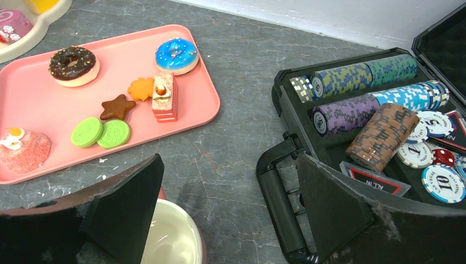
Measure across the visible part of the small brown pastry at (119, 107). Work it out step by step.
Real span ≈ 4.4 cm
Edges: (103, 107), (134, 107)
Span in the image = 134 − 103 = 31 px
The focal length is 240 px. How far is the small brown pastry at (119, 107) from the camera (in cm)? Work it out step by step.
Distance = focal length × real span ÷ span in the image = 240 × 4.4 ÷ 31 = 34.1 cm
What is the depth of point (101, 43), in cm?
40.5
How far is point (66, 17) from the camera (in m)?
0.456
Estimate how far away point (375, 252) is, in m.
0.069
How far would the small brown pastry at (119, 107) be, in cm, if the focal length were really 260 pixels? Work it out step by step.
Distance = focal length × real span ÷ span in the image = 260 × 4.4 ÷ 31 = 36.9 cm
